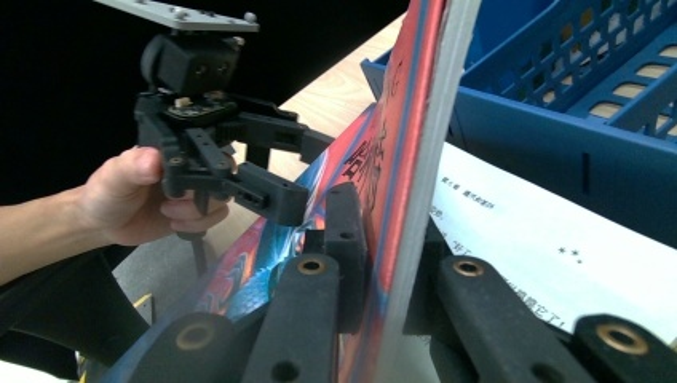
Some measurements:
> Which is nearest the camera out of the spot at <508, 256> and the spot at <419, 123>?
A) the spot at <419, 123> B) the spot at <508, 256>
A
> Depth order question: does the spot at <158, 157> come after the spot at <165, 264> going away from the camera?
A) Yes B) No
B
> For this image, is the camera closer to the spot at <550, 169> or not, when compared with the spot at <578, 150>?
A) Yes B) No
B
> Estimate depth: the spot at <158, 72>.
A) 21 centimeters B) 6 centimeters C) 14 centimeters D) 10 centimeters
A
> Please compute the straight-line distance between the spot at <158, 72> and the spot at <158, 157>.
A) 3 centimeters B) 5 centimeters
B
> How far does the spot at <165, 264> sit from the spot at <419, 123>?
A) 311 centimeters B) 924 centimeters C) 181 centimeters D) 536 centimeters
C
